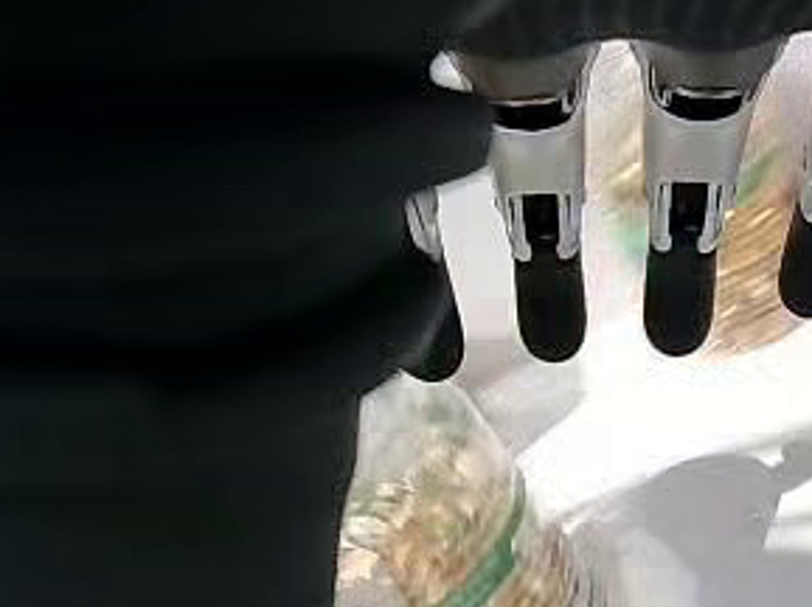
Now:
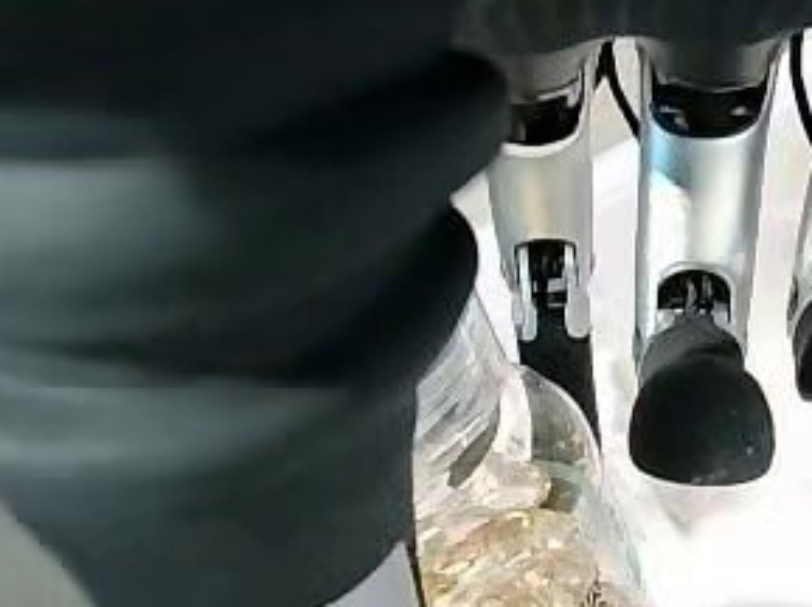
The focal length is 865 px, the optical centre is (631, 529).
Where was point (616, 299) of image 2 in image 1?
hidden
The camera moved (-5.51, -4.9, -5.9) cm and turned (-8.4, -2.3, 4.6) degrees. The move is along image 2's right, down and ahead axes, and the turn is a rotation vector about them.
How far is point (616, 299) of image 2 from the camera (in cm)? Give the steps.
In image 1: hidden, so can't triangulate
Estimated depth ≈ 32.1 cm
